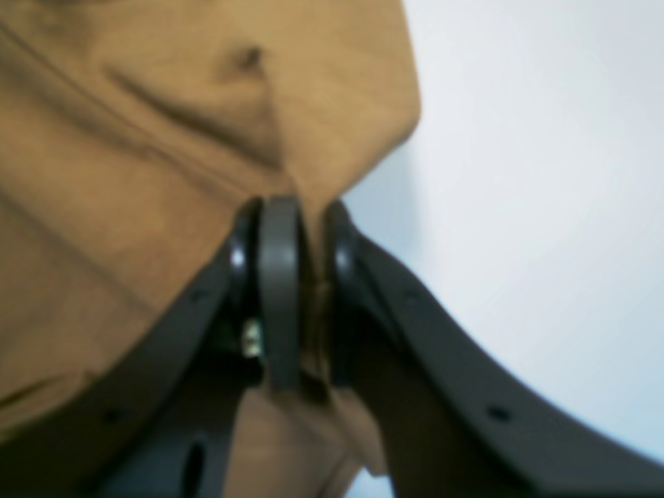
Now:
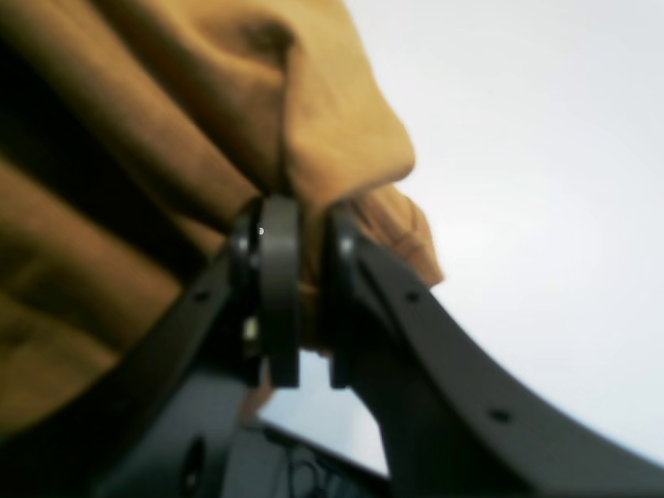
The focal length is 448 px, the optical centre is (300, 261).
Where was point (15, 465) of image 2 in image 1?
on the gripper
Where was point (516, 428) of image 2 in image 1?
on the gripper
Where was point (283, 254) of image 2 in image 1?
moved
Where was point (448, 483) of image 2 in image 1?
on the gripper
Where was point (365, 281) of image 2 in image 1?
on the gripper
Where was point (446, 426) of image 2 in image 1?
on the gripper
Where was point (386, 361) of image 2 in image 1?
on the gripper
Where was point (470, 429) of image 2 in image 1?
on the gripper
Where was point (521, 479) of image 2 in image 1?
on the gripper
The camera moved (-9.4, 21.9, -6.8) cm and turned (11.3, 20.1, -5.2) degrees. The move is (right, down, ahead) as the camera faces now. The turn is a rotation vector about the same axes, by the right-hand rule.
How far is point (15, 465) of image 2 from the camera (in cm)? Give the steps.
Same point in image 1: it moves with the camera, so can't triangulate
Depth by eye ≈ 4.8 cm
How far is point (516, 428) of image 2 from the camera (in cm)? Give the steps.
Same point in image 1: it moves with the camera, so can't triangulate
Depth by eye ≈ 5.4 cm
